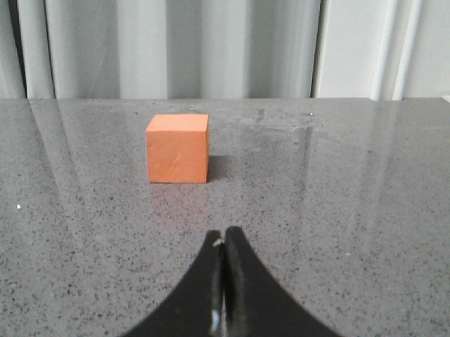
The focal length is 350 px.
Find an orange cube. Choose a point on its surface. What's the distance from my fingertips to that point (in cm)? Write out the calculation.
Where the fingertips would meet: at (231, 255), depth ≈ 11.7 cm
Orange cube: at (177, 137), depth ≈ 35.1 cm
Forward = object depth − fingertip depth = 35.1 − 11.7 = 23.4 cm
Right of the fingertips ≈ -4.9 cm
Down from the fingertips ≈ -5.5 cm
Straight-line distance = √(forward² + right² + down²) = √(23.4² + (-4.9)² + (-5.5)²) = 24.5 cm
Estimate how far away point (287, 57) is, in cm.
69.6
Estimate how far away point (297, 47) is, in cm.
68.7
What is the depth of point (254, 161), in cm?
43.0
